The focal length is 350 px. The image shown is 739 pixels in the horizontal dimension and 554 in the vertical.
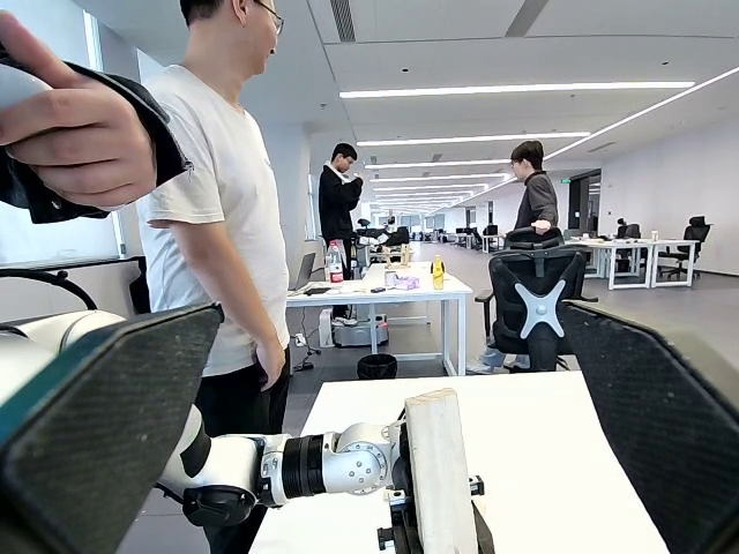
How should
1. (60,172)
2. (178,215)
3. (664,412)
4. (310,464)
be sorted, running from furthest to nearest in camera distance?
(178,215)
(310,464)
(60,172)
(664,412)

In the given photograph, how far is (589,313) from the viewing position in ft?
0.273

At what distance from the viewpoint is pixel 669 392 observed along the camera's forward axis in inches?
2.39

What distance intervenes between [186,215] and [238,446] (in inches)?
18.28

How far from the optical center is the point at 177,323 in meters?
0.076

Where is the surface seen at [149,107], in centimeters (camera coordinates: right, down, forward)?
(-17.0, -13.4, 25.4)

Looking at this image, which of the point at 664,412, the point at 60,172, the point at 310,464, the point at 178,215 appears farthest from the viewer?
the point at 178,215

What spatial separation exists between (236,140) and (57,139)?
60.1 centimetres

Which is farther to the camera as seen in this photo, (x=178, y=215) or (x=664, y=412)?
(x=178, y=215)

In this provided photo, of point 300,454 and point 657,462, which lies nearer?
point 657,462

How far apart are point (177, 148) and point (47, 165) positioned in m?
0.089

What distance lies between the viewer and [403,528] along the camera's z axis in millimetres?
284

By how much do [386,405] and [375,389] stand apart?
0.078 metres

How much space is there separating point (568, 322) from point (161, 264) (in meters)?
0.812

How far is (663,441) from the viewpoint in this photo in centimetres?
6.3

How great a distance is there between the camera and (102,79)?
232 mm

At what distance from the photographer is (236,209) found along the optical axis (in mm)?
751

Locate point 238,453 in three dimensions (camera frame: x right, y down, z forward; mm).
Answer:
(-150, 164, 360)

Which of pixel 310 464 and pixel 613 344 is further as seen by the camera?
pixel 310 464

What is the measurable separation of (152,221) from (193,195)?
0.084 metres

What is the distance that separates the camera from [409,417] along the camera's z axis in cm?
26.9

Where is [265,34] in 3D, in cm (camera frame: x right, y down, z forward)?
(-26.3, -57.1, 77.2)

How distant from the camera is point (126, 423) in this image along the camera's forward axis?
6.1 centimetres
